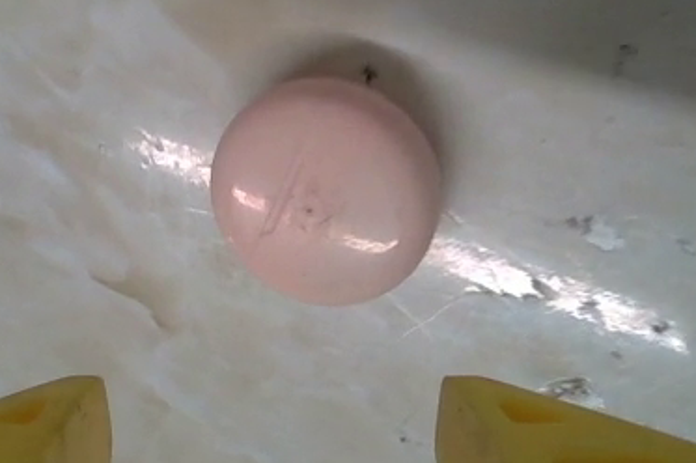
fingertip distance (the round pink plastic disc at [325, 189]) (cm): 6.0
